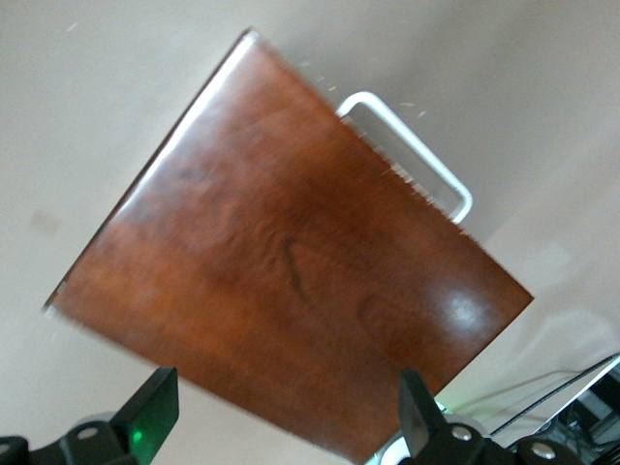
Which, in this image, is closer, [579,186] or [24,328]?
[24,328]

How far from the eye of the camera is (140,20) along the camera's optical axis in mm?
408

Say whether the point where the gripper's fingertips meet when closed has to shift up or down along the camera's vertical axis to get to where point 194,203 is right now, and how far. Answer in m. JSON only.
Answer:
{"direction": "up", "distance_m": 0.086}

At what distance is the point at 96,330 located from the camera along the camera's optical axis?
0.298 metres

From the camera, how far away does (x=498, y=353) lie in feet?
2.137

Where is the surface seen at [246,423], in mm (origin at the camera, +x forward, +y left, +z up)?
(623, 111, -312)

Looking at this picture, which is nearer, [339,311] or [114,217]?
[114,217]

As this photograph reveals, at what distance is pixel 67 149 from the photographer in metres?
0.440

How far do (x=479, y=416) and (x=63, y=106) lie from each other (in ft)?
2.673

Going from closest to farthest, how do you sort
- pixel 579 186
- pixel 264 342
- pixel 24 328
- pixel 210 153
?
pixel 210 153
pixel 264 342
pixel 24 328
pixel 579 186

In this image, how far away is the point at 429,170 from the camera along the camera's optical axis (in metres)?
0.517

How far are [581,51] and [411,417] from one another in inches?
22.61

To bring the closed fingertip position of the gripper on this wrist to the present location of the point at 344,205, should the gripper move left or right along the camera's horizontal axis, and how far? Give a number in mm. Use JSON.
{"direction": "right", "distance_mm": 35}

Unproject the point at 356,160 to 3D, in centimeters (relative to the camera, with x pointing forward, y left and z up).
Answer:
(28.4, -3.3, 5.8)

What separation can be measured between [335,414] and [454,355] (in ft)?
0.427

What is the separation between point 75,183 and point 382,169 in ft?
1.250

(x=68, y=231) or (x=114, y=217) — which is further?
(x=68, y=231)

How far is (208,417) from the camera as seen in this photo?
60.6 centimetres

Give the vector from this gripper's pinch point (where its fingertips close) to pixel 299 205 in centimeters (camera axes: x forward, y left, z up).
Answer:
(12.5, 0.0, 8.6)

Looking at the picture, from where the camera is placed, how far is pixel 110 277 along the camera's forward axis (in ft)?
0.936

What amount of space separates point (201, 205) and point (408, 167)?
0.323m

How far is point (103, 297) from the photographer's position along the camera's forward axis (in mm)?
290

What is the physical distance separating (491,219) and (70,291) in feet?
1.748

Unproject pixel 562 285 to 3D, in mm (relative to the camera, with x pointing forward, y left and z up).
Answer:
(621, -416, -81)

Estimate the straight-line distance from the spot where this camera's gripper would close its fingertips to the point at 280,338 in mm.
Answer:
166

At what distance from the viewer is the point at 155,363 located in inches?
12.47

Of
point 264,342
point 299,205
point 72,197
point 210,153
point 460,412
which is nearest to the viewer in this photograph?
point 210,153
